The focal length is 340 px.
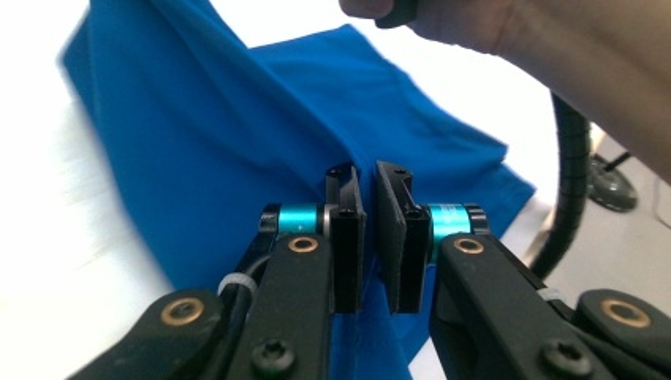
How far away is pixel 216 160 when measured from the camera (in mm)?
154

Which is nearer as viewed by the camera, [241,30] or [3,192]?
[3,192]

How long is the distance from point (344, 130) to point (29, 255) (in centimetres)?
17.6

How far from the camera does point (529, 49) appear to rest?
0.484 feet

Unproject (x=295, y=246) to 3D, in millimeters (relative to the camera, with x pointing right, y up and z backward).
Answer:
(-9, -12, -75)

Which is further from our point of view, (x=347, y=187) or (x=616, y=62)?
(x=616, y=62)

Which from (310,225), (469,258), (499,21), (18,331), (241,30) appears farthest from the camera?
(241,30)

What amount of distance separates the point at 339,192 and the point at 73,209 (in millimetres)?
130

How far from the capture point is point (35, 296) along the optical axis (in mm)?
130

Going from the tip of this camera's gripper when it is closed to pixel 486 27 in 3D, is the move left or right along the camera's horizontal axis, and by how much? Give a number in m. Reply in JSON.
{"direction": "right", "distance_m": 0.058}

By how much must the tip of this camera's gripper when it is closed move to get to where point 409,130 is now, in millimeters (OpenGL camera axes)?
(45, 46, -144)

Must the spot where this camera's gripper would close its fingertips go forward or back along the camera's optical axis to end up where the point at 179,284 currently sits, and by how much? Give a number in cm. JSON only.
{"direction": "forward", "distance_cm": 2.2}

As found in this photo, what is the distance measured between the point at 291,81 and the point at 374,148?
0.261 ft

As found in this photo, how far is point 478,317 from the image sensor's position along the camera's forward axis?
57 mm

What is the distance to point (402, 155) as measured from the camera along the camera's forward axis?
23.6 cm

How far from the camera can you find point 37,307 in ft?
0.420

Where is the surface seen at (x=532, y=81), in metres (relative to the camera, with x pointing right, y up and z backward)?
(0.229, 0.126, -0.397)

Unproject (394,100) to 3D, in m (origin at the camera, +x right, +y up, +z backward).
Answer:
(0.047, 0.071, -0.271)

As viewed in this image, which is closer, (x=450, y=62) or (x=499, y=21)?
(x=499, y=21)

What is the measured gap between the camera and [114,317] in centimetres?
13.3

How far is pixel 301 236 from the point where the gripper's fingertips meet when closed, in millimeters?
39

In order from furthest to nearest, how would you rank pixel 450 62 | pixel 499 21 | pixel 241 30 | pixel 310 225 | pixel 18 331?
pixel 450 62 → pixel 241 30 → pixel 499 21 → pixel 18 331 → pixel 310 225

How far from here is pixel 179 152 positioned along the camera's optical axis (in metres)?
0.153

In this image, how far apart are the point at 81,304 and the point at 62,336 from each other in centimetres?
1.2

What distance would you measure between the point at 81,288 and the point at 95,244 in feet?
0.065

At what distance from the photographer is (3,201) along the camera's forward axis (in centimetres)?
14.8

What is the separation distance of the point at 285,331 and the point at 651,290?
1.647 metres
